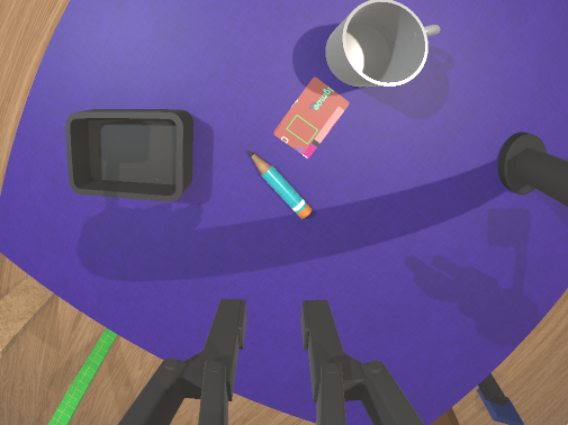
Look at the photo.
From where the picture was taken, the tray @ 131,153 is about 40 cm away.
From where the picture was taken, the marker @ 281,187 is about 40 cm away.
From where the picture was taken, the mug @ 379,45 is about 36 cm away.
From where the picture was taken, the card @ 310,117 is about 39 cm away.
From where the picture was taken, the surface at 342,188 is about 42 cm away.
From where the picture was taken, the surface at 514,26 is about 34 cm away.
Of the surface at 327,126 and the surface at 467,401, the one nearer the lens is the surface at 327,126.
In camera coordinates, the surface at 408,173 has a depth of 42 cm.
